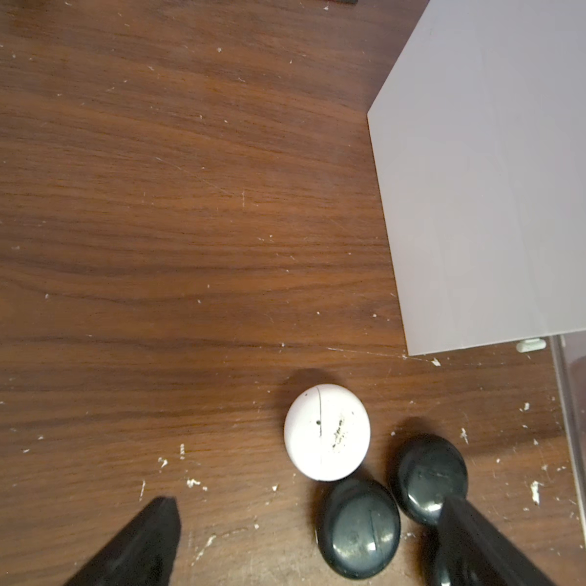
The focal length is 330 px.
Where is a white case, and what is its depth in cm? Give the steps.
Location: (328, 438)
Opposite edges: (283, 432), (370, 432)
Size in pixels = 370 − 283 = 87 px
Physical size ≈ 4.9 cm
Distance = focal length × physical size / size in pixels = 330 × 4.9 / 87 = 18.6 cm
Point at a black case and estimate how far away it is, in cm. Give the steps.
Location: (360, 528)
Opposite edges: (320, 550), (397, 505)
Size in pixels = √((397 − 320)² + (550 − 505)²) = 89 px
Physical size ≈ 4.7 cm
Distance = focal length × physical size / size in pixels = 330 × 4.7 / 89 = 17.4 cm
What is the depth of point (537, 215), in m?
0.126
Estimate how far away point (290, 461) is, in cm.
19.0
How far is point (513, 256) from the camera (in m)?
0.138
